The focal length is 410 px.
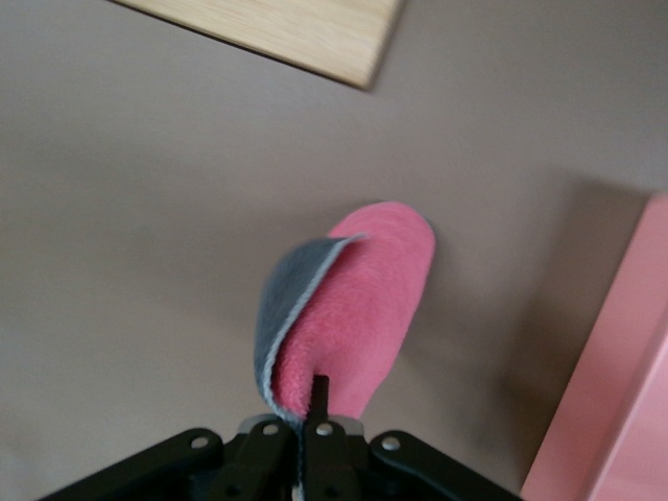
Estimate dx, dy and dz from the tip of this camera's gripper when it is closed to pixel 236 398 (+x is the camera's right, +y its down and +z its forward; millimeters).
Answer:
(-92, 91, 250)

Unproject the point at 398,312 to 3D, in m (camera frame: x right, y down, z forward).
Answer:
(0.031, 0.030, 0.203)

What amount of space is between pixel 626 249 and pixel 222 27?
38.7 cm

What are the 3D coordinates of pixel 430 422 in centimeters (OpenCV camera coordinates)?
(8.8, 16.0, 37.9)

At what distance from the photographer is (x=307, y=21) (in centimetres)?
33.3

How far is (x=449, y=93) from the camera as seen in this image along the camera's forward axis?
330mm

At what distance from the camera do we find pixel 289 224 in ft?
1.225

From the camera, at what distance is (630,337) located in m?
0.279

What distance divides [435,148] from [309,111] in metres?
0.114

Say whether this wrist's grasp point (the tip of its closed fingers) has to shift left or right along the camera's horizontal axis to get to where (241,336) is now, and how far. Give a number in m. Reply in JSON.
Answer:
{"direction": "left", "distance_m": 0.084}

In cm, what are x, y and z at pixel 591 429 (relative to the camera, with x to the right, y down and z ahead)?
(18.3, 12.8, 28.8)

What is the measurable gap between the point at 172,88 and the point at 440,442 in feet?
1.367

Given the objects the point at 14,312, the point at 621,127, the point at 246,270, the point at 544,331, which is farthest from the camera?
the point at 14,312

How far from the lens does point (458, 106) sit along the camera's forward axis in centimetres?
33.0

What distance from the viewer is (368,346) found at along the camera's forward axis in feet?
0.578

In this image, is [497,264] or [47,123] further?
[47,123]

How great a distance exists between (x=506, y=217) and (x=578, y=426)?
172mm

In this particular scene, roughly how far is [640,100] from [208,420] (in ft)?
1.593

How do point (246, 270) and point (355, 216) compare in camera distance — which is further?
point (246, 270)

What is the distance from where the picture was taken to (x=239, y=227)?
15.08 inches

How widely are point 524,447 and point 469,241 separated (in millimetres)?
198

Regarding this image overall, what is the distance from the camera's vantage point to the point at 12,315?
0.451 meters

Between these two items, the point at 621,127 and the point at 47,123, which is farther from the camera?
the point at 47,123

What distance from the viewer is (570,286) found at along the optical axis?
337mm

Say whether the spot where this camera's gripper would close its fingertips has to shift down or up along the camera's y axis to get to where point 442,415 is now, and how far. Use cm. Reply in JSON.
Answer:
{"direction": "down", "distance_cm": 9.3}

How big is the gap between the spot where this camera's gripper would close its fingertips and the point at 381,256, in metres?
0.085

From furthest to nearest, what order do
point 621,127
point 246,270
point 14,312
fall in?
point 14,312 > point 246,270 > point 621,127
